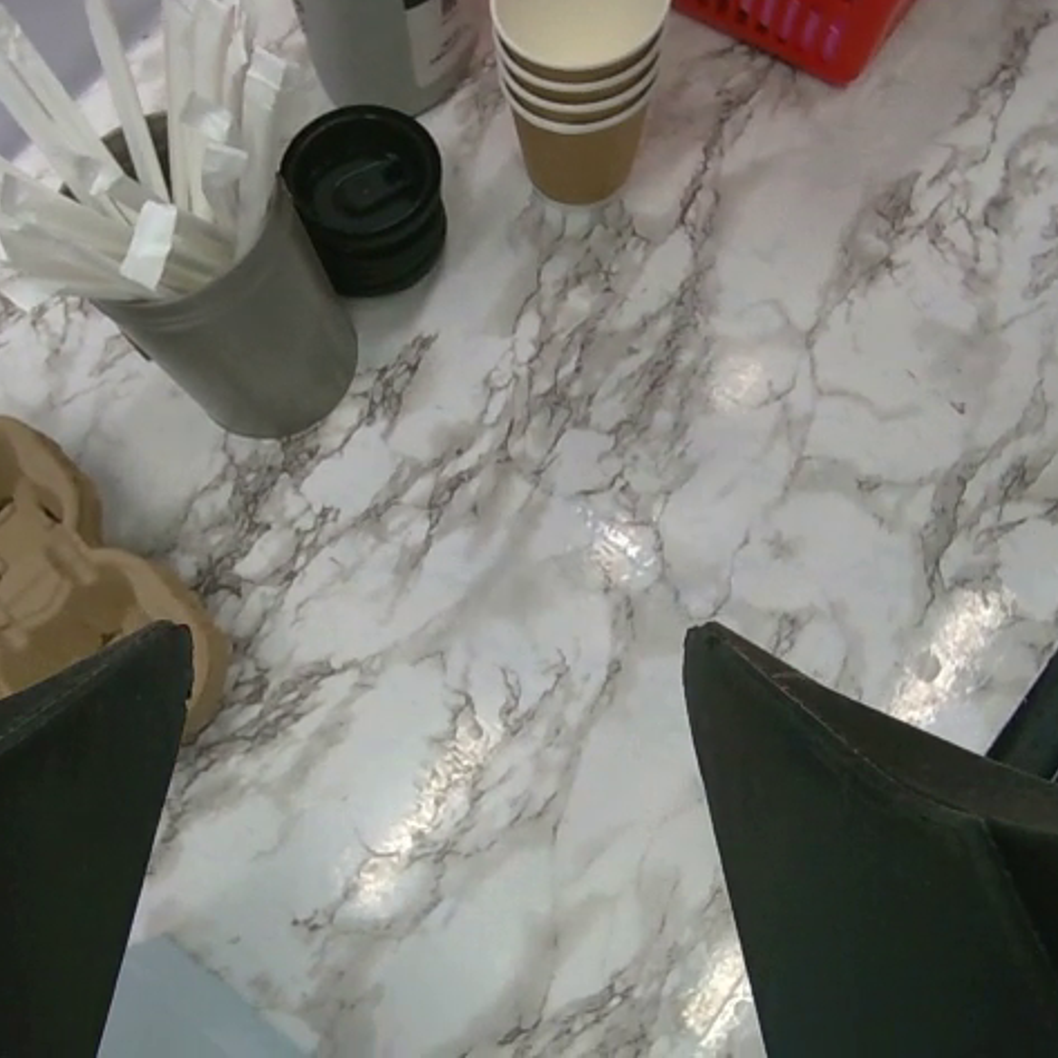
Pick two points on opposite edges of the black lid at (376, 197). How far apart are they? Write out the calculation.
Actual span ≈ 10.3 cm
Opposite edges: (334, 113), (418, 281)
Span in the image = √((418 - 334)² + (281 - 113)²) = 188 px
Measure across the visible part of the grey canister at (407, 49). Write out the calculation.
Actual span ≈ 10.4 cm
Opposite edges: (309, 49), (473, 49)
Span in the image = 473 - 309 = 164 px
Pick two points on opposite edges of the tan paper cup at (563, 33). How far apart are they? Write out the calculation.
Actual span ≈ 7.8 cm
Opposite edges: (497, 33), (658, 33)
Span in the image = 658 - 497 = 161 px
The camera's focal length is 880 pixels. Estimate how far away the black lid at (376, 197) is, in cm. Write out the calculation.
Distance = focal length × actual span / span in the image = 880 × 10.3 / 188 = 48.2 cm
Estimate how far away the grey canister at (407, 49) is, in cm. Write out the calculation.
Distance = focal length × actual span / span in the image = 880 × 10.4 / 164 = 55.8 cm
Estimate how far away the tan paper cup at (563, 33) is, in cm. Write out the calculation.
Distance = focal length × actual span / span in the image = 880 × 7.8 / 161 = 42.6 cm
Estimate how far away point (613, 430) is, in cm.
50.5
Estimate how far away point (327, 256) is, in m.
0.496
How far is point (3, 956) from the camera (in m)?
0.091
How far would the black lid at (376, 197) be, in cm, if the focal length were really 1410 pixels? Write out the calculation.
Distance = focal length × actual span / span in the image = 1410 × 10.3 / 188 = 77.3 cm
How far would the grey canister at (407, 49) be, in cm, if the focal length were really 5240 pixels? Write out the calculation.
Distance = focal length × actual span / span in the image = 5240 × 10.4 / 164 = 332.3 cm
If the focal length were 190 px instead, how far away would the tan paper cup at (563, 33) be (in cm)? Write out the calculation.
Distance = focal length × actual span / span in the image = 190 × 7.8 / 161 = 9.2 cm
